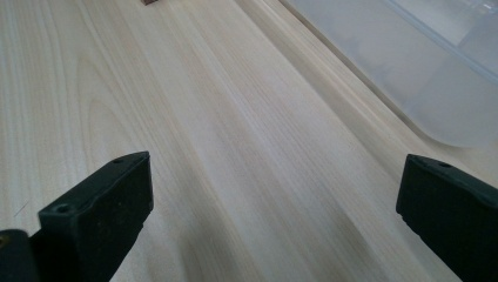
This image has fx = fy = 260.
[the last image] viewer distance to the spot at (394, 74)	137 millimetres
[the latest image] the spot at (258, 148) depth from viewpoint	137 millimetres
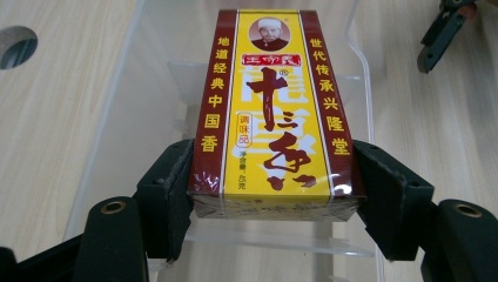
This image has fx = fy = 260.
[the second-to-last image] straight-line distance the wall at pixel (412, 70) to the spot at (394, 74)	12 millimetres
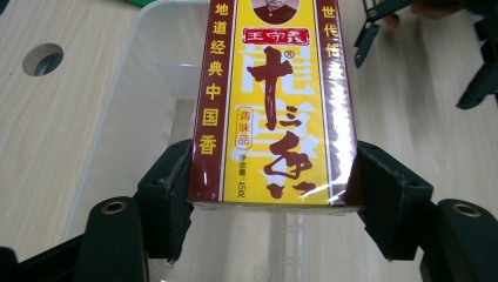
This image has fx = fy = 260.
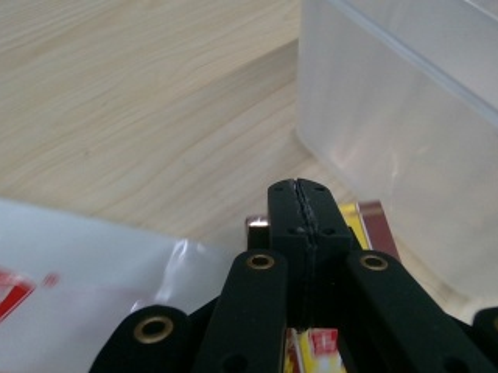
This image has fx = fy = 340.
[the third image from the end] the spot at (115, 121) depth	127 millimetres
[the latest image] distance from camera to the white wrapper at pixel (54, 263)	156 millimetres
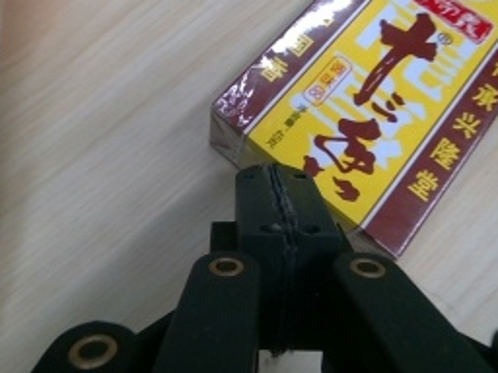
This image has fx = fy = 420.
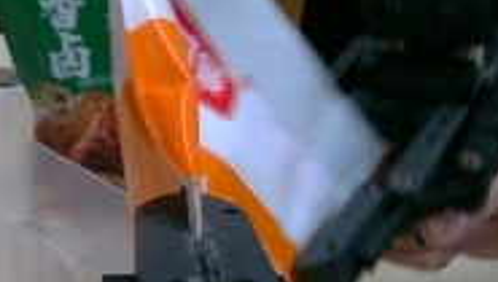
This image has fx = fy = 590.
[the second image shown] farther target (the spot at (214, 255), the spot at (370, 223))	the spot at (214, 255)
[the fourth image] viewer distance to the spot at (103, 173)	180 millimetres
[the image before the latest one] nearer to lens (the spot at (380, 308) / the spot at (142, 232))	the spot at (380, 308)
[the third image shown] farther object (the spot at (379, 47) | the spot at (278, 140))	the spot at (379, 47)
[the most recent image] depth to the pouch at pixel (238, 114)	171 millimetres
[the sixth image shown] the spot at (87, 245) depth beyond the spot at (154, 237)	251 millimetres
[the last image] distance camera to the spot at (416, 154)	215 millimetres
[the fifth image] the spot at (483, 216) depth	136 millimetres
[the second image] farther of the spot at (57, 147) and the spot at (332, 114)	the spot at (57, 147)
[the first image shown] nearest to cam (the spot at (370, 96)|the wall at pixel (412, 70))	the wall at pixel (412, 70)
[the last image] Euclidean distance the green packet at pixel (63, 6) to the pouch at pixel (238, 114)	159 millimetres
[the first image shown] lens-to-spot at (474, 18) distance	187 millimetres
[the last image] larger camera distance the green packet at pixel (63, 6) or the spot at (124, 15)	the green packet at pixel (63, 6)
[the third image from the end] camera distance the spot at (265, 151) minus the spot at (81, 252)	28 millimetres
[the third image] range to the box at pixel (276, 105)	94 millimetres
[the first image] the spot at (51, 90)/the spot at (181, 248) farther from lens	the spot at (51, 90)
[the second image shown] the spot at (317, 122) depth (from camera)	94 millimetres
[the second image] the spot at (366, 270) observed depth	182 millimetres
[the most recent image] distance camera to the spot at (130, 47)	116 millimetres
